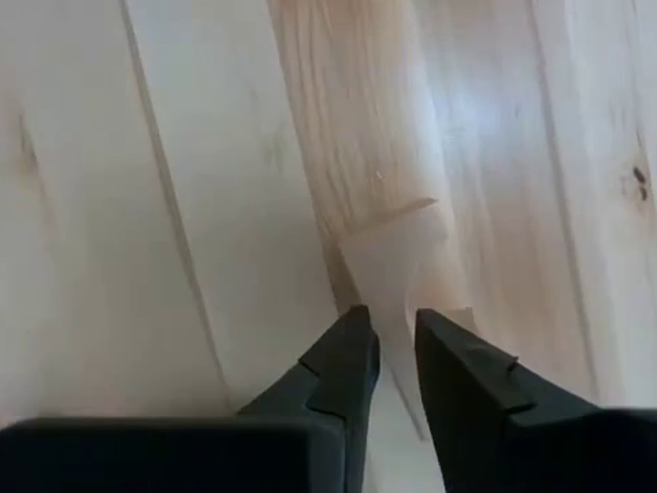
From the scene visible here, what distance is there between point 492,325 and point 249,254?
8.3 cm

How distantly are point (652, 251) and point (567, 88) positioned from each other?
2.26 inches

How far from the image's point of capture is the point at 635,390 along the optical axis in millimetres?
138

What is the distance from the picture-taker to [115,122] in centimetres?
14.8

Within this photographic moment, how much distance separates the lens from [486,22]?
13.2 centimetres

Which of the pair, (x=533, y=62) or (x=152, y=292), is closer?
(x=533, y=62)

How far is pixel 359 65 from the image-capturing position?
13.7cm

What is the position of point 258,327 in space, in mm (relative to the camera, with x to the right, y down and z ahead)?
(-24, 27, 151)

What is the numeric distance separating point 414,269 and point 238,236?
0.058 meters

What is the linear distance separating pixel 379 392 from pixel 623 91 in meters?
0.122

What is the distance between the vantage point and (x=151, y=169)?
0.487 ft

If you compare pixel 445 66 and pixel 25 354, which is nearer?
pixel 445 66

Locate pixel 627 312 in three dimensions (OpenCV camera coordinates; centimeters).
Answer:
(9.6, 2.1, 13.6)

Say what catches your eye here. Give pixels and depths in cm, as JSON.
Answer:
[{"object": "small tan block", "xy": [389, 267], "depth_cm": 14.3}]

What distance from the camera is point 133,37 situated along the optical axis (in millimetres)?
144

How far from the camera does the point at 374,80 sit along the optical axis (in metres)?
0.137

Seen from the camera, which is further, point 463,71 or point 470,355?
point 463,71

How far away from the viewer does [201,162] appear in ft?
0.480
